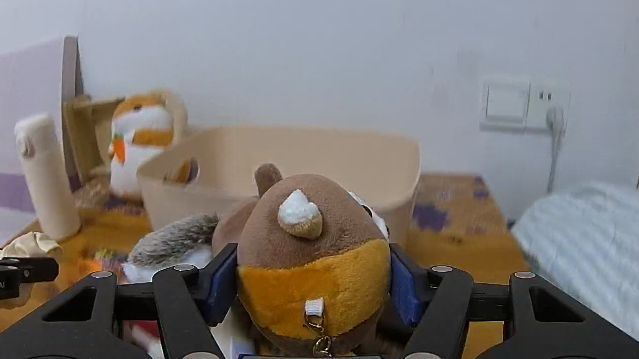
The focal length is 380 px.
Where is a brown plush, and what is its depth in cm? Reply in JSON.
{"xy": [340, 265], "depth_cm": 10.4}
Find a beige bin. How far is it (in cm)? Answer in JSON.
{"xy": [379, 167], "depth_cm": 46.8}
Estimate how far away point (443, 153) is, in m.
0.633
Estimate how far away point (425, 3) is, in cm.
54.7
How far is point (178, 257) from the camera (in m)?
0.167
